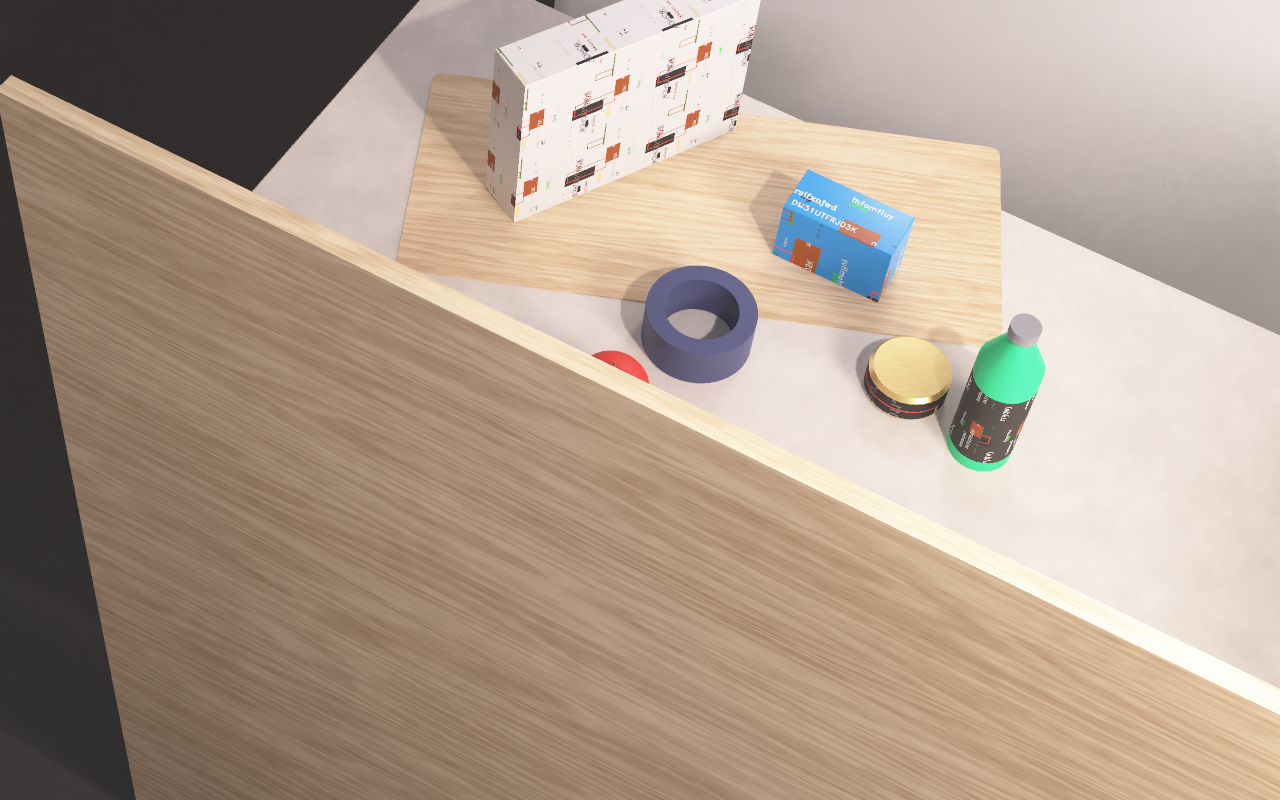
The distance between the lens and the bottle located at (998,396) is 2.06 meters.
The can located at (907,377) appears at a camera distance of 2.17 meters.
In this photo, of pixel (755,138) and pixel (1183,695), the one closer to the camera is pixel (1183,695).
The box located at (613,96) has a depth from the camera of 2.21 meters.
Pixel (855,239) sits 2.21 meters from the camera.
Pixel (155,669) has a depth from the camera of 2.47 meters.
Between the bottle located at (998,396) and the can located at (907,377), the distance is 0.14 meters.
